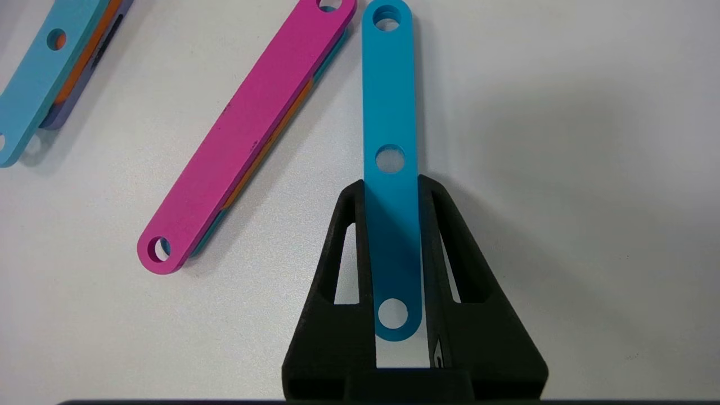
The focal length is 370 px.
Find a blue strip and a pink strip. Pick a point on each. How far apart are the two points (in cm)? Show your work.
Blue strip: at (388, 54), depth ≈ 12.7 cm
Pink strip: at (308, 34), depth ≈ 13.3 cm
Offset in the image plane ≈ 3.0 cm
Depth offset = 13.3 − 12.7 = 0.6 cm
Distance = √(offset in the image plane² + depth offset²) = √(3.0² + 0.6²) = 3.1 cm
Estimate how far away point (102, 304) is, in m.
0.150
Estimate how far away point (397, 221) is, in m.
0.122
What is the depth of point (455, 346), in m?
0.074
